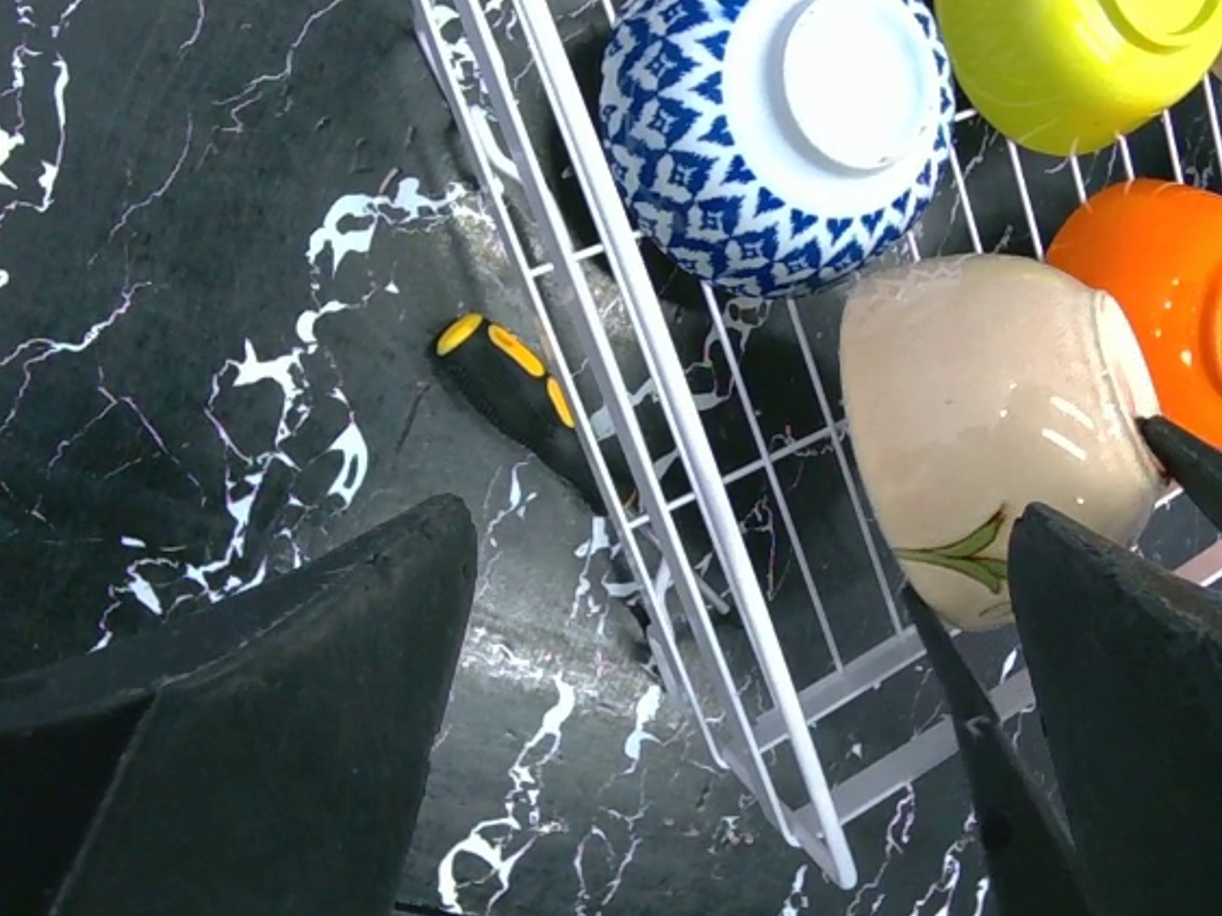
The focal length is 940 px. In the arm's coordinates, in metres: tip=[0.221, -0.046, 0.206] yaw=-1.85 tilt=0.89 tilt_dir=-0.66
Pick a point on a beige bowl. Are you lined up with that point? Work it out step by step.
Beige bowl: pixel (997, 385)
Going straight down, the gripper lands at: (525, 430)
Error right in the image ≈ 0.101 m
Error up in the image ≈ 0.018 m
Image right, in the arm's axes = (cos(yaw), sin(yaw)) = (cos(-1.85), sin(-1.85)) = (-0.276, -0.961)
Image up, in the arm's axes = (-sin(yaw), cos(yaw)) = (0.961, -0.276)
Move = error right × image right + error up × image up = 0.101 × (-0.276, -0.961) + 0.018 × (0.961, -0.276) = (-0.011, -0.102) m
New position = tip + move = (0.221, -0.046) + (-0.011, -0.102) = (0.210, -0.148) m
Distance to move = √((-0.011)² + (-0.102)²) = 0.103 m
Lined up (within 0.02 m)? 0.103 ≥ 0.02, so no
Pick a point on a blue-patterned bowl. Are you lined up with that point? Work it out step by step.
Blue-patterned bowl: pixel (773, 98)
Going straight down, the gripper lands at: (525, 430)
Error right in the image ≈ 0.051 m
Error up in the image ≈ 0.093 m
Image right, in the arm's axes = (cos(yaw), sin(yaw)) = (cos(-1.85), sin(-1.85)) = (-0.276, -0.961)
Image up, in the arm's axes = (-sin(yaw), cos(yaw)) = (0.961, -0.276)
Move = error right × image right + error up × image up = 0.051 × (-0.276, -0.961) + 0.093 × (0.961, -0.276) = (0.075, -0.075) m
New position = tip + move = (0.221, -0.046) + (0.075, -0.075) = (0.296, -0.121) m
Distance to move = √(0.075² + (-0.075)²) = 0.106 m
Lined up (within 0.02 m)? 0.106 ≥ 0.02, so no
